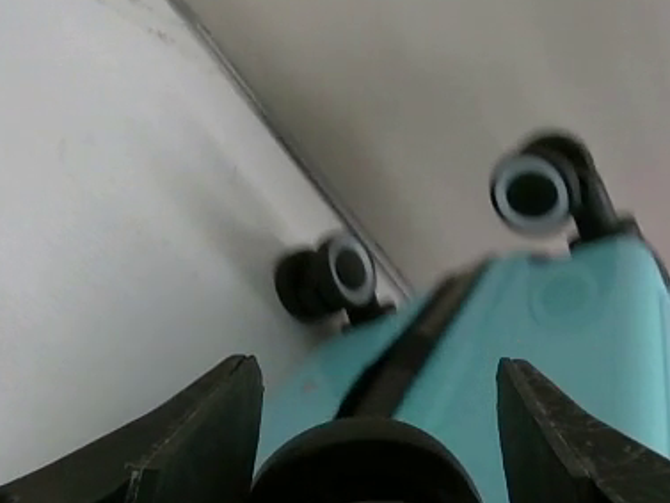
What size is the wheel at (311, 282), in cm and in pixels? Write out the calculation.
True size ≈ 6.7 cm
Edges: (277, 294), (372, 263)
Size in the image = √((372 − 277)² + (294 − 263)²) = 100 px
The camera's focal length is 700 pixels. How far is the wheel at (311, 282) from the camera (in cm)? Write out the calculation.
Distance from the camera = focal length × true size ÷ size in the image = 700 × 6.7 ÷ 100 = 46.9 cm
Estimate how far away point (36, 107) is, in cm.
34.5
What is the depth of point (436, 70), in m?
0.521
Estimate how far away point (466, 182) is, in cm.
59.4
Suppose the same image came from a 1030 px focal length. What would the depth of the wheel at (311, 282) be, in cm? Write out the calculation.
Distance from the camera = focal length × true size ÷ size in the image = 1030 × 6.7 ÷ 100 = 69.0 cm
